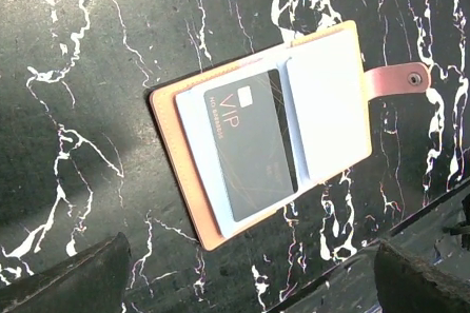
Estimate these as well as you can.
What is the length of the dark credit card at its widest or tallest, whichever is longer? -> 3.3 in
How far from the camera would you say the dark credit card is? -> 9.8 in
